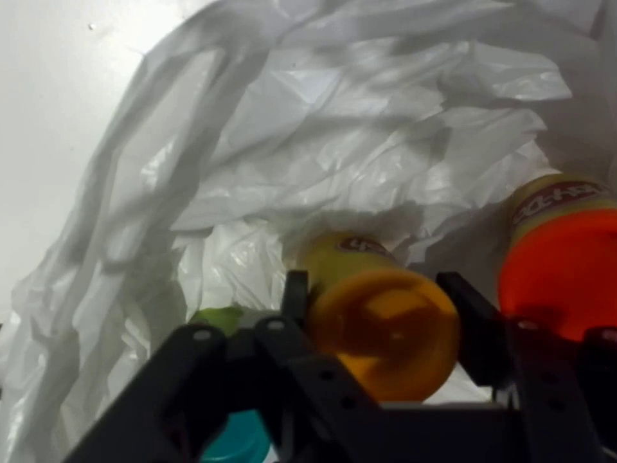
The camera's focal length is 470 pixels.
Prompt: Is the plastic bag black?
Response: No, the bag is white.

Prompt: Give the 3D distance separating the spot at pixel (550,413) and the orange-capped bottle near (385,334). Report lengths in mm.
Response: Roughly 60 millimetres

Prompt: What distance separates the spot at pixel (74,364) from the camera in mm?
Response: Roughly 153 millimetres

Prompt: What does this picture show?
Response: A black gripper is reaching over small tubs with colorful lids that sit in and around a crumpled white plastic bag.

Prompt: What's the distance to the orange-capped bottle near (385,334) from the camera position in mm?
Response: Roughly 143 millimetres

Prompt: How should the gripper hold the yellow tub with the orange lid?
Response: Close the jaws around its sides firmly enough to keep it from slipping, but not so hard that the tub gets crushed.

